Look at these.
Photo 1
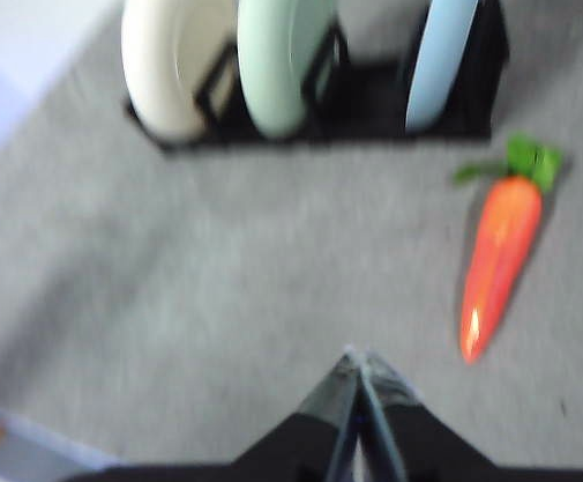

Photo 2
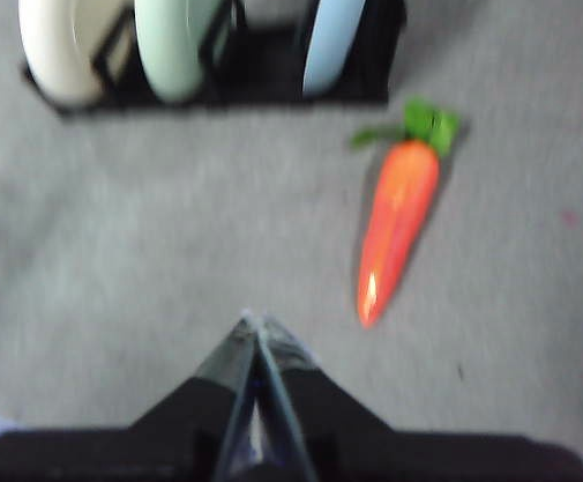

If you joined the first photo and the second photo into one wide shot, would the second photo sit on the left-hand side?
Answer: no
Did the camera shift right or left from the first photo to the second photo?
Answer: right
